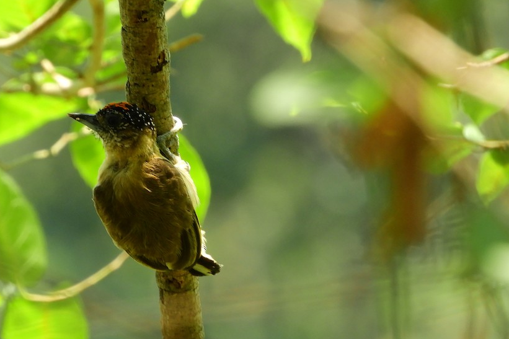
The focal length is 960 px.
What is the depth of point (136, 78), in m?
0.35
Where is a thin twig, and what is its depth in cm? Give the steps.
Pixel: (79, 284)
Edge pixels: (26, 299), (129, 256)
Size in the image = √((129 - 26)² + (299 - 256)²) = 112 px
Physical size ≈ 4.3 cm
Depth = focal length · physical size / size in the image = 960 · 4.3 / 112 = 36.9 cm
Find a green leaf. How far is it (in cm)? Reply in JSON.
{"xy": [2, 228], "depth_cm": 37.4}
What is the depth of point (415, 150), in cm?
20.9
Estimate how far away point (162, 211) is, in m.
0.39
